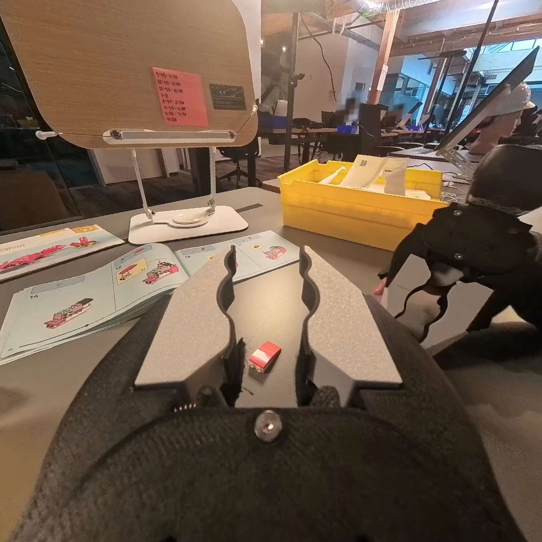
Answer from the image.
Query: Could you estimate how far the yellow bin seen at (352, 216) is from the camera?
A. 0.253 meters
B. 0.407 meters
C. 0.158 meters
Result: B.
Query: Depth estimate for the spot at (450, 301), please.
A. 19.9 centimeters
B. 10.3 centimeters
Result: A.
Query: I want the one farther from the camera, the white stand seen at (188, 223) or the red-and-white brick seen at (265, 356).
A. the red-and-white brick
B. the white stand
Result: B.
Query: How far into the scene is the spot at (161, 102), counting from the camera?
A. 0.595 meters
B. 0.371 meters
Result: B.
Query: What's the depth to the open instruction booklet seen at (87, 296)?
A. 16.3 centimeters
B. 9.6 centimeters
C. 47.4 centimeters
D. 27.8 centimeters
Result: D.
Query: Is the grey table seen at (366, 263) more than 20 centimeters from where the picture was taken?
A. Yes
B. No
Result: A.
